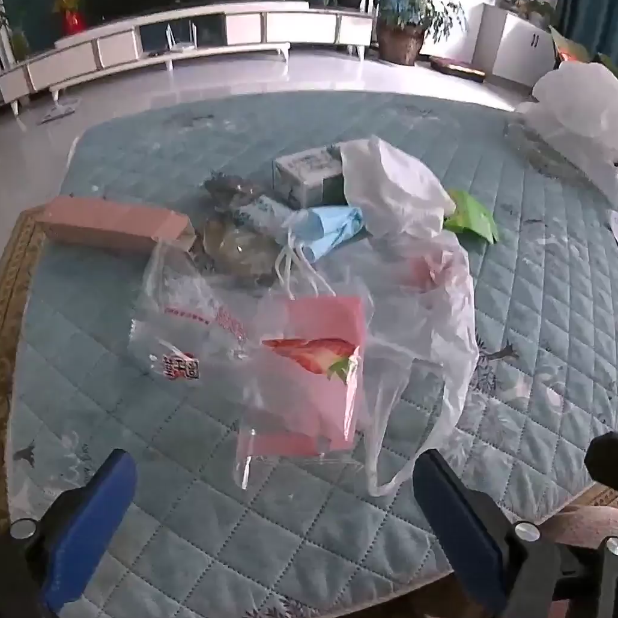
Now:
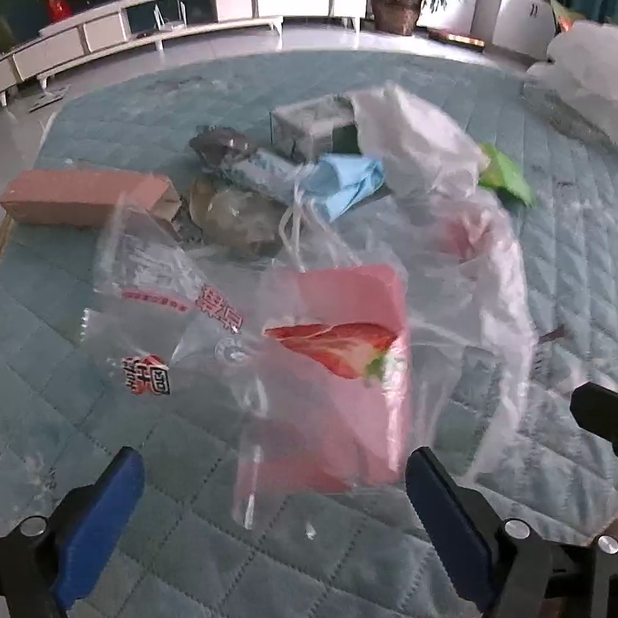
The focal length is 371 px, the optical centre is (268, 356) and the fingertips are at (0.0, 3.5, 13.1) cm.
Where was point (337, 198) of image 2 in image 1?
[320, 242]
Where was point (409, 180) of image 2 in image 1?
[384, 224]
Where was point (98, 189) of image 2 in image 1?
[129, 220]
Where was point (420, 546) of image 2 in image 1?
[376, 513]
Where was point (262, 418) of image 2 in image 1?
[256, 407]
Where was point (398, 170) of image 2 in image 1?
[375, 216]
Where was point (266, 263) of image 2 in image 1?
[264, 292]
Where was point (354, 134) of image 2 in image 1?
[341, 184]
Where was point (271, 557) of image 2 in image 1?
[260, 514]
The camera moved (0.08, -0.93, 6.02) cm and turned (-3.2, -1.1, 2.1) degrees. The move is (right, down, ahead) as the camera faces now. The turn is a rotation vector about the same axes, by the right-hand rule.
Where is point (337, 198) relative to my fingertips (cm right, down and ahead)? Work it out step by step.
In image 1: (320, 242)
Lens distortion: too large to triangulate
Depth ≈ 22.0 cm
Right of the camera ≈ 4.4 cm
Down from the camera ≈ -10.2 cm
Offset = (right, down, depth) - fingertips = (4.4, -10.2, 22.0) - (0.0, 3.5, 13.1) = (4.4, -13.7, 8.9) cm
If I closed now, would that point be between the fingertips? no
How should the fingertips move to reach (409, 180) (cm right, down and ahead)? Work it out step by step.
In image 1: (384, 224)
Lens distortion: too large to triangulate
Depth ≈ 24.3 cm
Right of the camera ≈ 10.7 cm
Down from the camera ≈ -13.3 cm
Offset = (right, down, depth) - fingertips = (10.7, -13.3, 24.3) - (0.0, 3.5, 13.1) = (10.7, -16.8, 11.2) cm
If I closed now, would that point be between the fingertips? no
